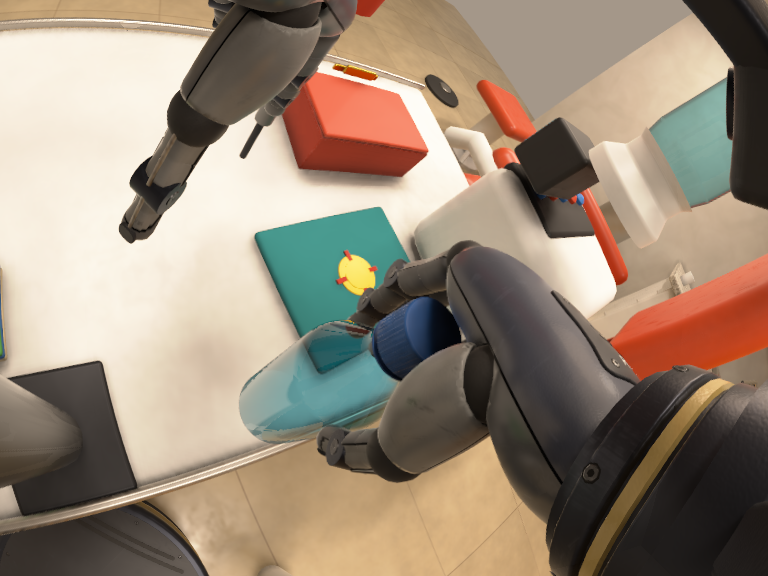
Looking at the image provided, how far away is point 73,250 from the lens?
0.29m

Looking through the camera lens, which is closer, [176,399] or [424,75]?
[176,399]

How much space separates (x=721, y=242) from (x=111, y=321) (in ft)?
13.06

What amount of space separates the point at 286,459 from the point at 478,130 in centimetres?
224.7

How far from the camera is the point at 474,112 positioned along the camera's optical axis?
3107 mm

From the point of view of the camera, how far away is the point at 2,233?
23.7cm

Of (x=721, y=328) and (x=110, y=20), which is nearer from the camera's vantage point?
(x=110, y=20)

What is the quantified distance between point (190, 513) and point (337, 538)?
1.604 feet

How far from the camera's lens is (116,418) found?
0.27 meters

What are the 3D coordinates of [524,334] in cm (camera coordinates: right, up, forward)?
(3.5, -1.2, 9.0)

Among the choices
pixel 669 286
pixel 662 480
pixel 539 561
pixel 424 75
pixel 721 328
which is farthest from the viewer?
pixel 424 75

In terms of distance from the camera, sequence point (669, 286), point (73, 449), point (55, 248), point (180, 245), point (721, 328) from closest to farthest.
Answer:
point (73, 449)
point (55, 248)
point (180, 245)
point (721, 328)
point (669, 286)

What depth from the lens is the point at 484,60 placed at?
423.9 cm

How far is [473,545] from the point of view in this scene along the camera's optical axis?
1.37 m

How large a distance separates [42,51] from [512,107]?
8.047 feet

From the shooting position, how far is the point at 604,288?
0.54 metres

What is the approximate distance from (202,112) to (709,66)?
421.7 cm

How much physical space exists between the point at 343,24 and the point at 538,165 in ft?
1.19

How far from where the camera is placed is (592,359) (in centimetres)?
8.0

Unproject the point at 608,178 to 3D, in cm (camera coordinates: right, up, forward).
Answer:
(21.2, 10.3, 30.6)

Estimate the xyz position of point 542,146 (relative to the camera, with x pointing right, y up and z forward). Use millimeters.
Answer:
(188, 168, 405)

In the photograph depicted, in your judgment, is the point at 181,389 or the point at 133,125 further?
the point at 133,125

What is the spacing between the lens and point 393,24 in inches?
115.91
